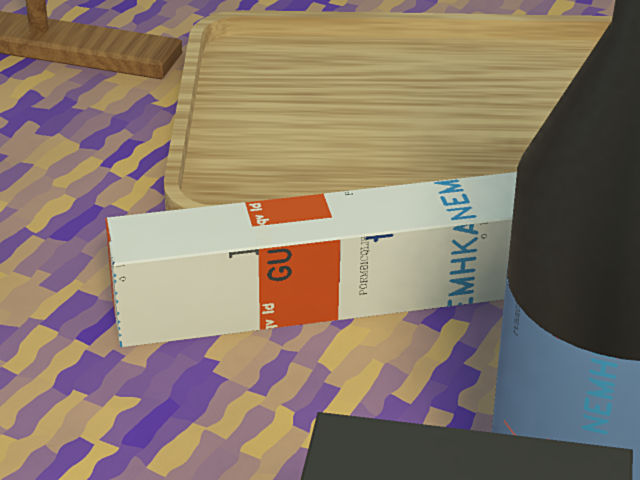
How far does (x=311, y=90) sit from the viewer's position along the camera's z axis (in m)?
0.868

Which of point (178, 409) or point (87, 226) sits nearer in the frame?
point (178, 409)

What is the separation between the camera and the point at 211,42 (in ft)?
2.985

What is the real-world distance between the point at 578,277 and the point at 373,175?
354 mm

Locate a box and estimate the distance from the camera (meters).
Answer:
(309,258), 0.689 meters

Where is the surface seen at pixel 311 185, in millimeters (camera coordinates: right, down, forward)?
(-4, -27, 794)

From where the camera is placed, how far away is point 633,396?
0.470 metres

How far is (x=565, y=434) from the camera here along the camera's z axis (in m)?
0.487

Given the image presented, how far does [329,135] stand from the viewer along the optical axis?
83.2cm

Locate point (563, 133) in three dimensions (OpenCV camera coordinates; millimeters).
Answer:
(69, -30, 452)

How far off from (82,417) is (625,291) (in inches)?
11.30

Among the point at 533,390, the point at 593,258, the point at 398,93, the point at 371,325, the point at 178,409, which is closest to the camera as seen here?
the point at 593,258

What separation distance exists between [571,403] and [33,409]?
270mm

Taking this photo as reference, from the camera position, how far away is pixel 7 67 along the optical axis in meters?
0.892

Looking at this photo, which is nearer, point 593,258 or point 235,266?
point 593,258

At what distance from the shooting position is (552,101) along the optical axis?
33.88 inches

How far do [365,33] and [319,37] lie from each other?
2.6cm

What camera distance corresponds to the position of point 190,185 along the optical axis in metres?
0.793
